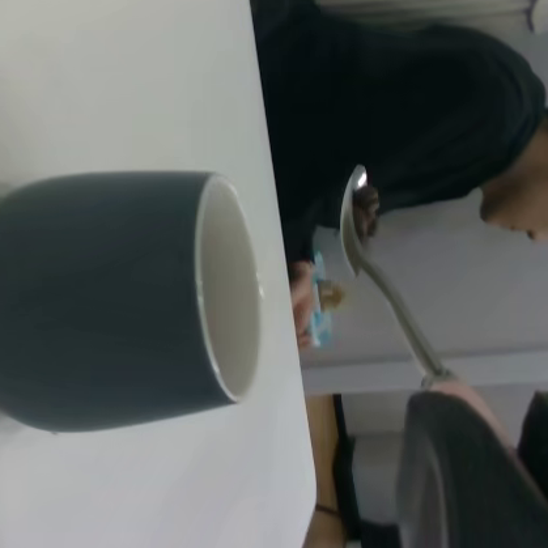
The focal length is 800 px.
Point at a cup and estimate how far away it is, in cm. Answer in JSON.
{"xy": [96, 298], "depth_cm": 24.1}
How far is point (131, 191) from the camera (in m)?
0.258
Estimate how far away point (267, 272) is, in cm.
73.0
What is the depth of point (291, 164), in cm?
112.5
